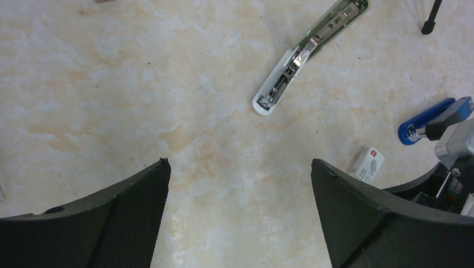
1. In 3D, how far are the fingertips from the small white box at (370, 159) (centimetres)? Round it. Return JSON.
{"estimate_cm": 27}
